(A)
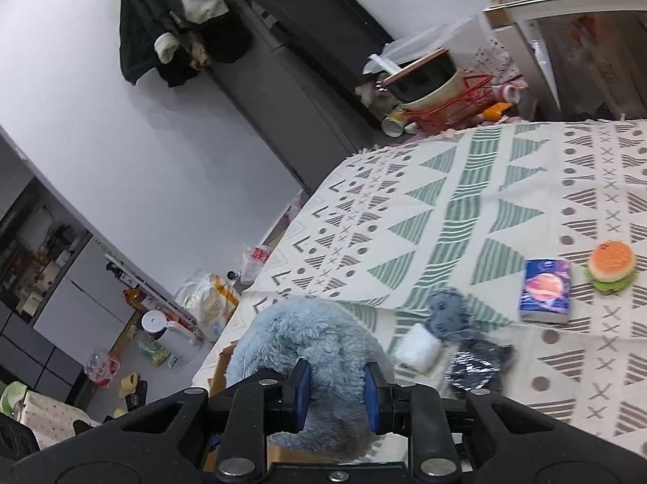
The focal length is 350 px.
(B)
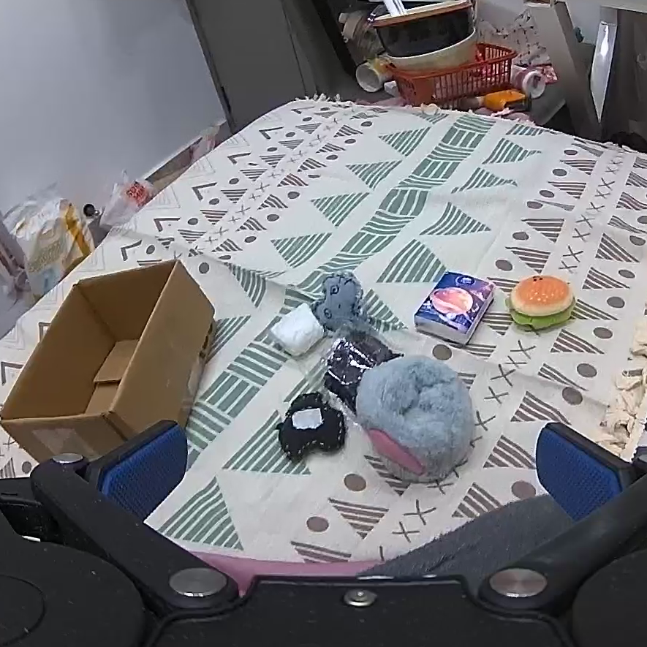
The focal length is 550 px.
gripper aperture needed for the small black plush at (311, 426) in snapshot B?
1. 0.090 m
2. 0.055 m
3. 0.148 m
2. 0.055 m
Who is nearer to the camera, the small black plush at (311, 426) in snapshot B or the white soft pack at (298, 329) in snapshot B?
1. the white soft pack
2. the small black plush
2. the small black plush
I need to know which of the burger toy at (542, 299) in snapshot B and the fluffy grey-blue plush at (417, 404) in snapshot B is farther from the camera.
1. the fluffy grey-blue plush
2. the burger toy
2. the burger toy
